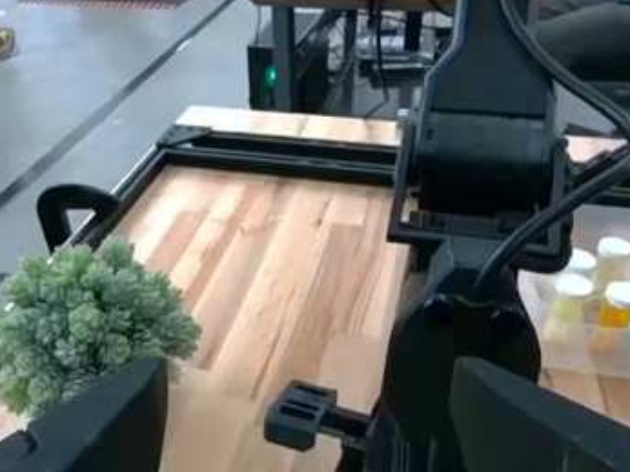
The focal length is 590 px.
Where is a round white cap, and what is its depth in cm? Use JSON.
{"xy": [621, 294], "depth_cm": 45.9}
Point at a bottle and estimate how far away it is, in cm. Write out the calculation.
Position in the image: (574, 287)
Opposite edges: (560, 342), (576, 274)
Size in pixels = sqrt((576 - 560)^2 + (342 - 274)^2) = 70 px
Actual size: about 5.6 cm
Depth = focal length * actual size / size in pixels = 590 * 5.6 / 70 = 47.2 cm
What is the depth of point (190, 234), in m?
0.669
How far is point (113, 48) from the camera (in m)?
3.704
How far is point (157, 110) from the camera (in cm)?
294.7
